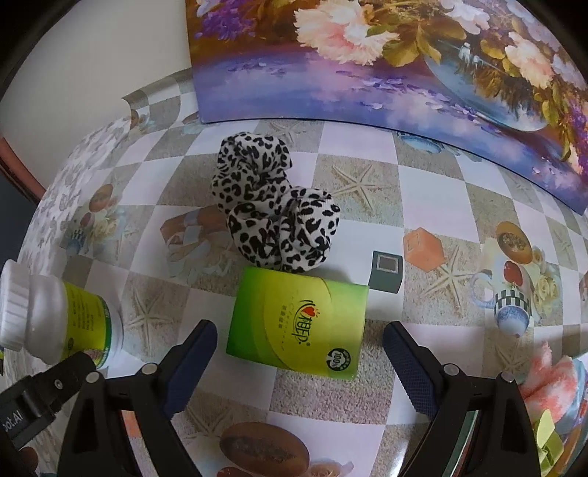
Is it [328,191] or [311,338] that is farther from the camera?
[328,191]

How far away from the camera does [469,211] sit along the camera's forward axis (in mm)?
141

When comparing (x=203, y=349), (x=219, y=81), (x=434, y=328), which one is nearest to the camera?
(x=203, y=349)

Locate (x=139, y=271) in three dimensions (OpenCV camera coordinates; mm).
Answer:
(-124, 10, 144)

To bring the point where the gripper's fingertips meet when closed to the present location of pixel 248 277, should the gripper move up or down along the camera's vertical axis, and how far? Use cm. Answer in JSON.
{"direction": "up", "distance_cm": 2.7}

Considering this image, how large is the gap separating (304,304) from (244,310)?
29mm

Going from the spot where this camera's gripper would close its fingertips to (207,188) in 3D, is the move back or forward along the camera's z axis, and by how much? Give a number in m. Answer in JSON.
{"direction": "forward", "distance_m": 0.039}

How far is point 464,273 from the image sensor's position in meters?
0.123

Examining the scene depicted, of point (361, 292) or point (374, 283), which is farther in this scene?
point (374, 283)

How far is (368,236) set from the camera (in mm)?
139

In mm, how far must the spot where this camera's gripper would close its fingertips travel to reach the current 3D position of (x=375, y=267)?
56

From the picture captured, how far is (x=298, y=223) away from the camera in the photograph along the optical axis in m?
0.114

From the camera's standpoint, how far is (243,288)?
0.109m

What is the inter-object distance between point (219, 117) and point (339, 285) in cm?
21.9

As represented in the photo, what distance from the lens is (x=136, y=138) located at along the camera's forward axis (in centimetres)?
22.9

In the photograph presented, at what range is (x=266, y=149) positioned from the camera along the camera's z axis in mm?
115

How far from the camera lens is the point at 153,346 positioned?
122 mm

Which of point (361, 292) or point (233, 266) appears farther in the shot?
point (233, 266)

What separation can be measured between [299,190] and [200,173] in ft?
0.350

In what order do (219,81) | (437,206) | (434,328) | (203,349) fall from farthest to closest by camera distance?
(219,81) > (437,206) > (434,328) > (203,349)

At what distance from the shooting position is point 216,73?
0.160m

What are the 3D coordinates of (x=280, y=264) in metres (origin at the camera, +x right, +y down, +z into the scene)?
(-0.009, 0.003, 0.118)

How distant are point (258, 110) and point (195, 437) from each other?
0.923 ft

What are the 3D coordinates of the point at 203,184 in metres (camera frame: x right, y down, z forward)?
(-0.080, -0.063, 0.171)

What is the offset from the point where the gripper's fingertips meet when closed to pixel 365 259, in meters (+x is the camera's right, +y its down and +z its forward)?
(0.040, -0.036, 0.005)

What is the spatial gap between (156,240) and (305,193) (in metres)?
0.122

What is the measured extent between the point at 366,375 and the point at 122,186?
0.289m
